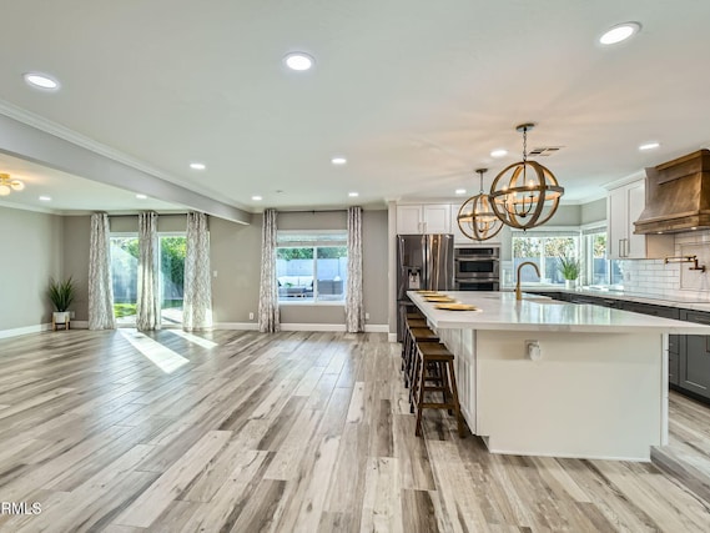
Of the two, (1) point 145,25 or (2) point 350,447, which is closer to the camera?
(1) point 145,25

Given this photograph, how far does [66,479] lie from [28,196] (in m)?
5.99

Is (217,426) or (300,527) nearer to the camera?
(300,527)

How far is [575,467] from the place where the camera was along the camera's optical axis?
2353 millimetres

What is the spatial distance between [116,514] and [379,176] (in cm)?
413

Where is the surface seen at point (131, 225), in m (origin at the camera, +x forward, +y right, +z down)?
(7.84, -4.94, -0.91)

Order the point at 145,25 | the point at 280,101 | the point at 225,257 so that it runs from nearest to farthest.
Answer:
1. the point at 145,25
2. the point at 280,101
3. the point at 225,257

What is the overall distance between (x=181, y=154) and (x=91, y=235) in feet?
18.3

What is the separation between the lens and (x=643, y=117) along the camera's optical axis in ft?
9.51

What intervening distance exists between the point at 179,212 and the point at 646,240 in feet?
26.6

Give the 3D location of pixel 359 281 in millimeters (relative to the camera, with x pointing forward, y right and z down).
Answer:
(7135, 95, 301)

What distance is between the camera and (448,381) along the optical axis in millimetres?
3279

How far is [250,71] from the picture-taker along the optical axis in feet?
7.10

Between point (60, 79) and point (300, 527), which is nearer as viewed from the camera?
point (300, 527)

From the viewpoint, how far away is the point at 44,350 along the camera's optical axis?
5.67 metres

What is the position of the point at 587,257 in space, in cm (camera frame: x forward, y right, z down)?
(649, 416, -15)

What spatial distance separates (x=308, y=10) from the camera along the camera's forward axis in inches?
65.1

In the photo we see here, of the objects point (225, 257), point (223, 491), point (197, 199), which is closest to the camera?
point (223, 491)

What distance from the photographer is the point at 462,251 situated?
6215 millimetres

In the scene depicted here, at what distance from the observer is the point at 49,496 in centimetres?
201

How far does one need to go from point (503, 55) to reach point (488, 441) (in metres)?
2.48

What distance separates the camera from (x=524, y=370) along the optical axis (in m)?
2.53

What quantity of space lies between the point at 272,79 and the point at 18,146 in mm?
2122
